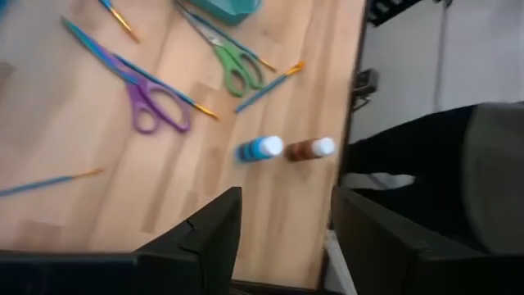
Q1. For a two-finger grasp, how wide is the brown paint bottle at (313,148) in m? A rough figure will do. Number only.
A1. 0.03

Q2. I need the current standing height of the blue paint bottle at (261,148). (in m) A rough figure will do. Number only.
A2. 0.10

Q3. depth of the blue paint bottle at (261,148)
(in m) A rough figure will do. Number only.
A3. 0.37

